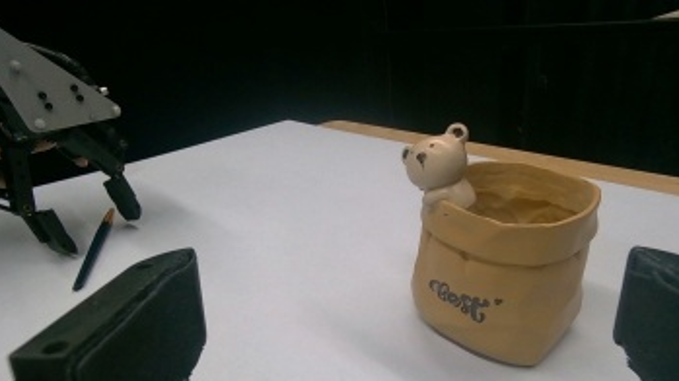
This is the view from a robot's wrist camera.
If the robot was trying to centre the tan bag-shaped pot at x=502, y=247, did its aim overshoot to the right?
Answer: no
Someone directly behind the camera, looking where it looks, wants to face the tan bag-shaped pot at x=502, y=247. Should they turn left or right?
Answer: right
